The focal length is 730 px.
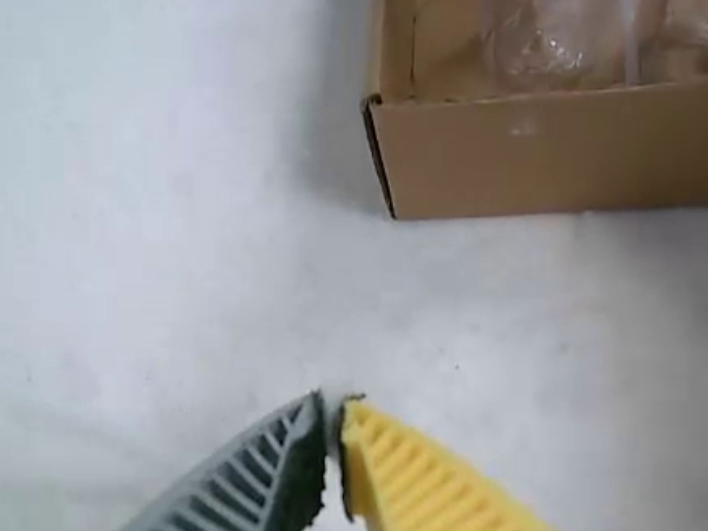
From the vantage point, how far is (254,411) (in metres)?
0.196

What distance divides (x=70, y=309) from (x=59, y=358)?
1.6 cm

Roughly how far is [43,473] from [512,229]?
0.476ft

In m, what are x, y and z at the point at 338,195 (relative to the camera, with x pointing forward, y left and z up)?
(0.228, 0.005, 0.022)

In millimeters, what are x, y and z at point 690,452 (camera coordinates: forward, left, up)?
(170, -79, -44)

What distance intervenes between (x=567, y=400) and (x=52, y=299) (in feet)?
0.507

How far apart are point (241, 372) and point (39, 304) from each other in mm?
72

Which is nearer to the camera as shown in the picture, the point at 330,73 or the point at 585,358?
the point at 585,358

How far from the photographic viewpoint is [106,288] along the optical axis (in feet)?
0.742

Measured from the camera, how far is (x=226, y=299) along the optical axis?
21.6cm

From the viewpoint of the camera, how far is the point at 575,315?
193 mm

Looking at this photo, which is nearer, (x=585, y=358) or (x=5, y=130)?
(x=585, y=358)

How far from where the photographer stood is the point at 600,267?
19.8cm

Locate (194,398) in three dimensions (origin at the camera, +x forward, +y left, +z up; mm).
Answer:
(202, 44, -36)

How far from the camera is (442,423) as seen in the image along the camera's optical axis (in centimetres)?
18.5

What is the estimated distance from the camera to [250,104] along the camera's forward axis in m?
0.256

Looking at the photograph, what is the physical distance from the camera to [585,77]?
23.0 cm

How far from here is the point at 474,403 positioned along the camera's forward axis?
186 mm

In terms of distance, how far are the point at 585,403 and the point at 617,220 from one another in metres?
0.055

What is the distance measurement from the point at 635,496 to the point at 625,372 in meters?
0.030
